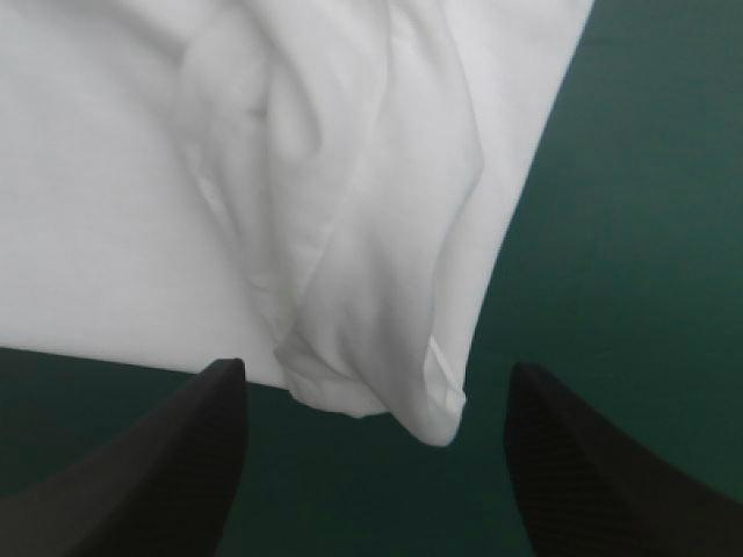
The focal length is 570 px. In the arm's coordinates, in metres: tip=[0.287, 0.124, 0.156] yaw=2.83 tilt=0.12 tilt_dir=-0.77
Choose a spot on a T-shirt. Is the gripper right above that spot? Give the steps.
T-shirt: at (350, 232)
Where the gripper would land: (388, 333)
Offset right in the image ≈ -0.011 m
Offset up in the image ≈ 0.028 m
Image right, in the arm's axes = (cos(yaw), sin(yaw)) = (cos(2.83), sin(2.83)) = (-0.952, 0.307)
Image up, in the arm's axes = (-sin(yaw), cos(yaw)) = (-0.307, -0.952)
Move = offset right × image right + offset up × image up = -0.011 × (-0.952, 0.307) + 0.028 × (-0.307, -0.952) = (0.002, -0.030) m
New position = tip + move = (0.287, 0.124) + (0.002, -0.030) = (0.289, 0.094) m
Length of the move = √(0.002² + (-0.030)²) = 0.030 m
Lined up (within 0.02 m)? 0.030 ≥ 0.02, so no
